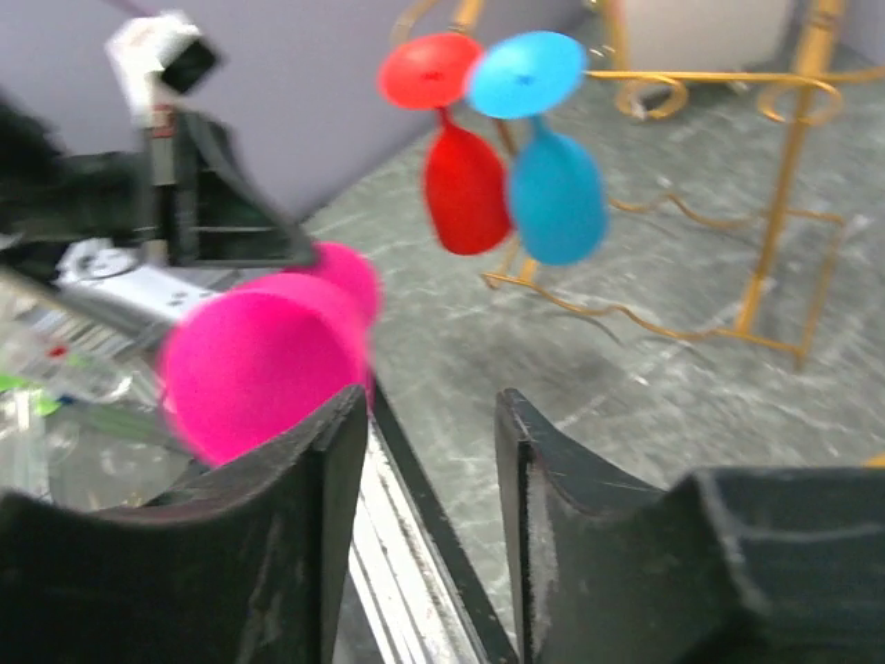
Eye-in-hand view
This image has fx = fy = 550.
If you counted objects on each side of the photo's vertical midline, which side's count, right or left, would leave out the pink bowl near (271, 349)?
right

Does dragging the gold rack near (809, 76) leftward take it away from the middle of the image?
no

